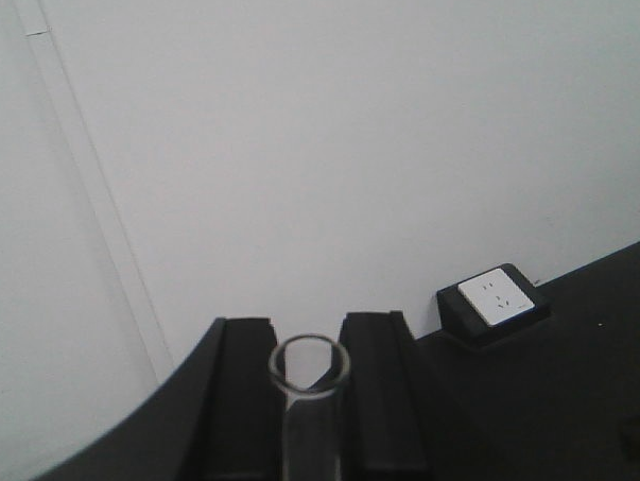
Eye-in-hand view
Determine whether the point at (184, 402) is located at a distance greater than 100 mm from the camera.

no

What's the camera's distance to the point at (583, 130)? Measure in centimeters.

91.3 cm

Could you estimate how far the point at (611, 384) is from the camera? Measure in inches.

26.7 in

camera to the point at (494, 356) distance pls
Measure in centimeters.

78.7 cm

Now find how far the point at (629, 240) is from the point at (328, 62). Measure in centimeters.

69.2 cm

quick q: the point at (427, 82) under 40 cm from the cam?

no

